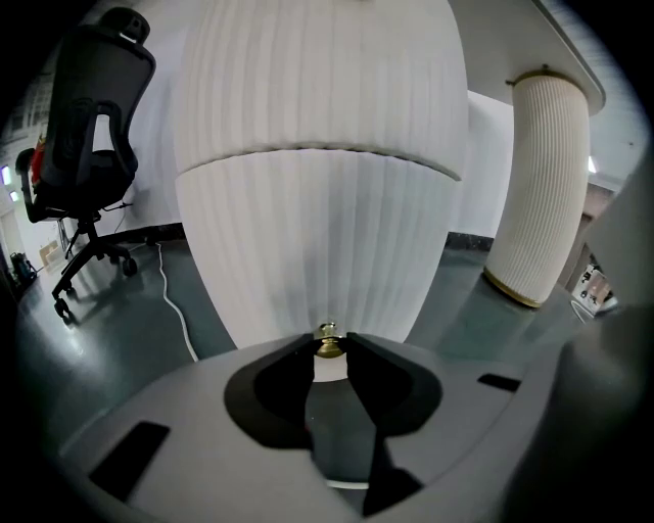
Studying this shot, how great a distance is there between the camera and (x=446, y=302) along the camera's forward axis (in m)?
0.324

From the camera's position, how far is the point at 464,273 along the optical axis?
1.436ft

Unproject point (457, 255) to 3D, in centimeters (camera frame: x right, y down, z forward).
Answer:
(54.8, -2.7, 54.2)

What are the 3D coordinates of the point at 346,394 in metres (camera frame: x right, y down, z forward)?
(0.025, 0.178, 0.168)

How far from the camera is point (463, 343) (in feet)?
0.749

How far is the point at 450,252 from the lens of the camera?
56.6 centimetres

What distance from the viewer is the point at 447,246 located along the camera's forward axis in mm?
604

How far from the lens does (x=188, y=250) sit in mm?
533

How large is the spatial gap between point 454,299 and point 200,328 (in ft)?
1.945

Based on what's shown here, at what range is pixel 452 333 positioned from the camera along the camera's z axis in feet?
0.817

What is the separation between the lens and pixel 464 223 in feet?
1.806
